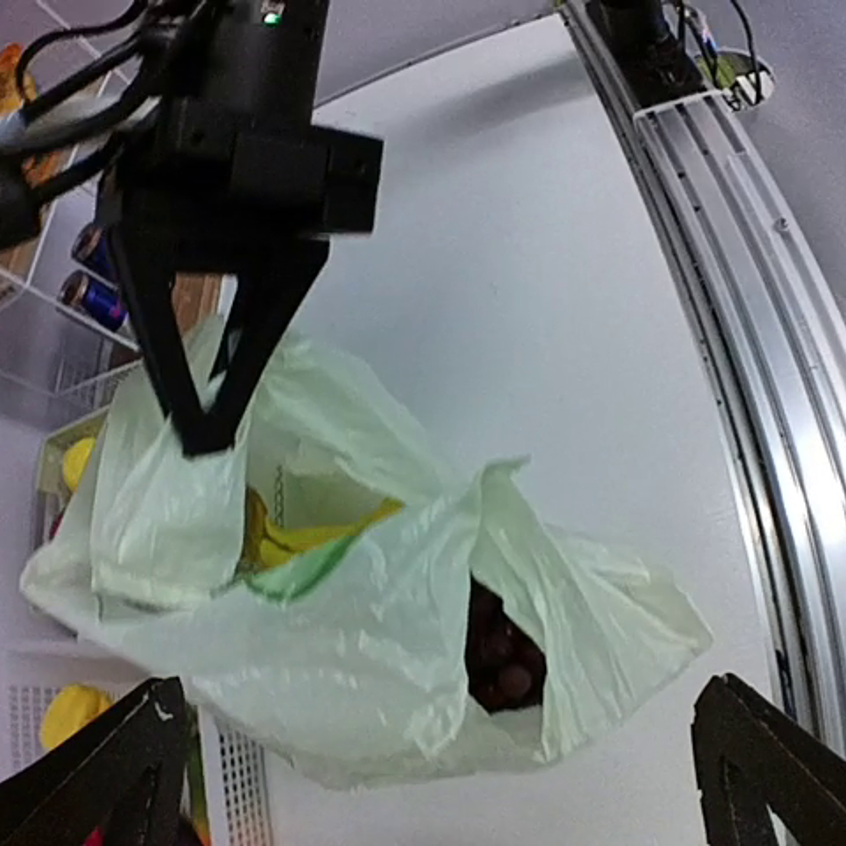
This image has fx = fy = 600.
1. The plastic bag @ (330, 656) — how far ahead of the fingertips along the approach axis? No need to be exact.
58mm
2. What lateral offset do the fingertips have to make up to be aligned with the plastic bag @ (330, 656)? No need to be exact.
33mm left
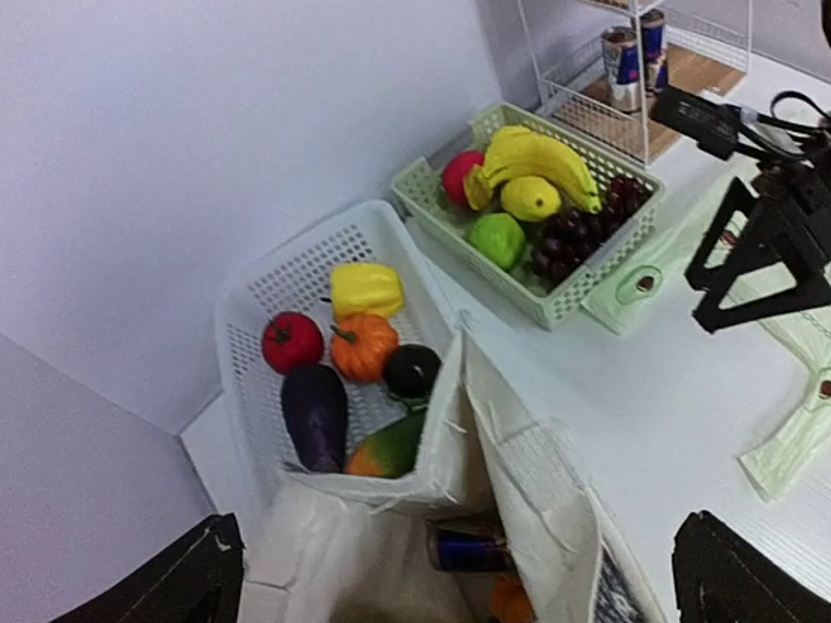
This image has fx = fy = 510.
3. The dark eggplant @ (410, 368) — how far ahead of the fingertips along the approach axis? No need to be exact.
376mm
4. What lateral offset do the fingertips have to make up to be aligned with the dark eggplant @ (410, 368)? No need to be exact.
51mm left
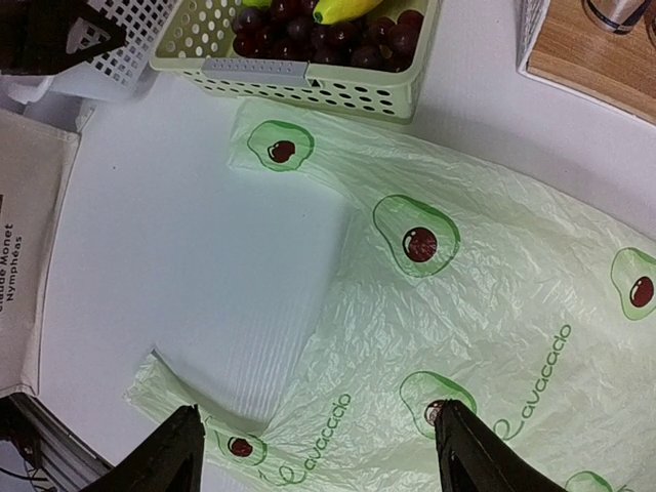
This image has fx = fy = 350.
5. The green basket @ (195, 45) — how far ahead of the fingertips along the approach axis? No need to be exact.
256mm
6. What lateral offset do the fingertips have to make up to be aligned with the yellow banana @ (344, 12)? No need to be exact.
19mm right
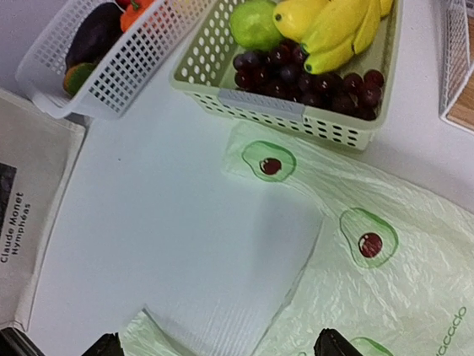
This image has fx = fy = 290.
7. The yellow banana @ (322, 62) — how far ahead of the fingertips along the approach axis? No need to be exact.
193mm
8. What lateral offset do the fingertips have to make up to be aligned with the green basket @ (204, 72)? No need to be exact.
14mm left
